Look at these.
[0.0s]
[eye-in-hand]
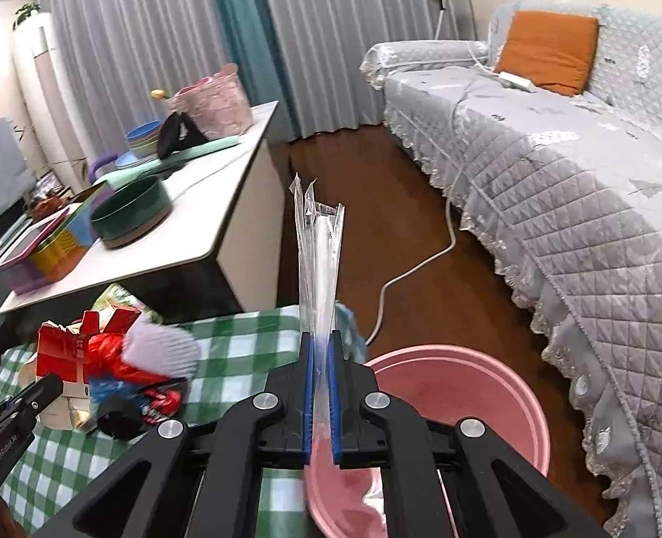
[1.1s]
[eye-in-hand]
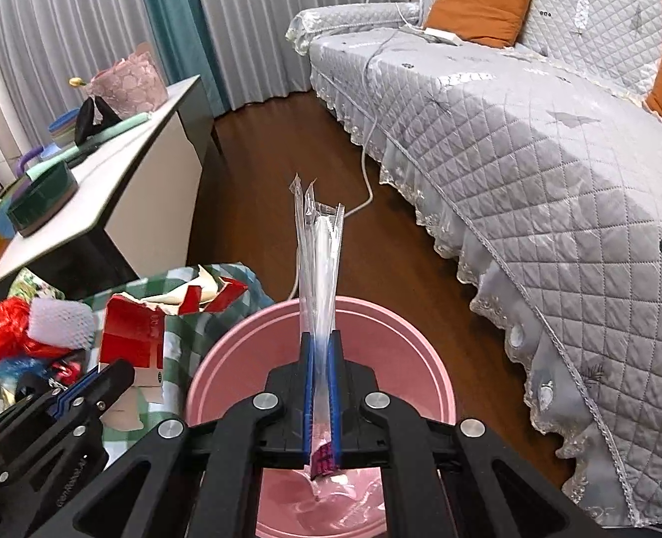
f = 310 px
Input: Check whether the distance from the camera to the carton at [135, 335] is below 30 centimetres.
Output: yes
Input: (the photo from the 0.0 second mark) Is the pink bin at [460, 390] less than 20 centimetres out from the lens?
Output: no
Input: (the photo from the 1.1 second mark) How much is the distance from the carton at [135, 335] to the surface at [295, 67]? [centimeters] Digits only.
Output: 212.5
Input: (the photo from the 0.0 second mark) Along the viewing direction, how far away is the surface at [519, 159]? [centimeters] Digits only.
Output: 48.4
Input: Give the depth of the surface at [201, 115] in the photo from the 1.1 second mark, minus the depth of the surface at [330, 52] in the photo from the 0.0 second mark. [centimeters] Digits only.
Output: -67.4
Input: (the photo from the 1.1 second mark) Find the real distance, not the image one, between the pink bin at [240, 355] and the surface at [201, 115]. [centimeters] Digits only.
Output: 101.4
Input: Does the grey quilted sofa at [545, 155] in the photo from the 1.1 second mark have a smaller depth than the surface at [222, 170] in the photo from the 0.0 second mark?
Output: yes
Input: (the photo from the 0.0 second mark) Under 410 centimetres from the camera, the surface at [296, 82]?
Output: yes
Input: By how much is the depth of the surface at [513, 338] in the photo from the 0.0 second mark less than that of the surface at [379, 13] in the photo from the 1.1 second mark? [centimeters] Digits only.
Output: 55.7
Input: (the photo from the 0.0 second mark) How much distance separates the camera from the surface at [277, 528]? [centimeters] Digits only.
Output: 18.0
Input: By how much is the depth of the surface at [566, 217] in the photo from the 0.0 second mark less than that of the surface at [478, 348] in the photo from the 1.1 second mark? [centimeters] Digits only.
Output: 16.5
